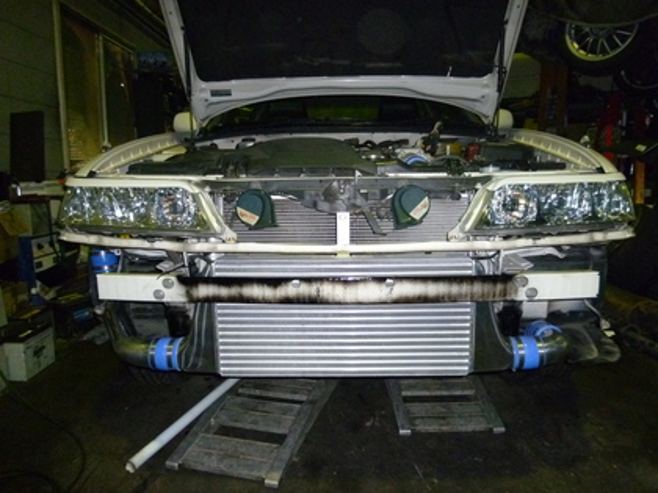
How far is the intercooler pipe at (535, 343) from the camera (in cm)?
117.5
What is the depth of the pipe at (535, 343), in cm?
117.5
